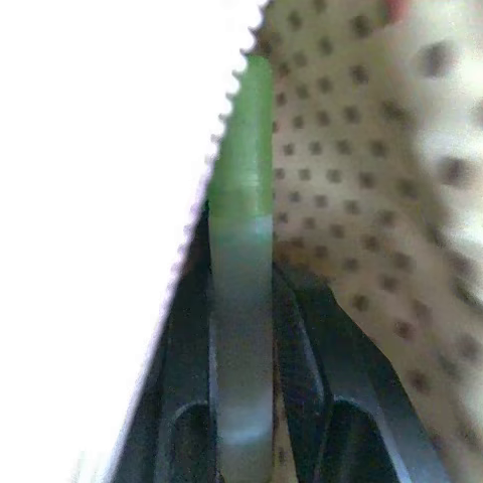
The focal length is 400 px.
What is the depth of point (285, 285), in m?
0.080
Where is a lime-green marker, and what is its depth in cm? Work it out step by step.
Position in the image: (239, 195)
Edges: (212, 269), (271, 269)
Size in the image = 271 - 212 = 59 px
Real size: about 1.3 cm
Distance = focal length * real size / size in the image = 400 * 1.3 / 59 = 8.8 cm
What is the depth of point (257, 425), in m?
0.096
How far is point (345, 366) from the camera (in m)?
0.062
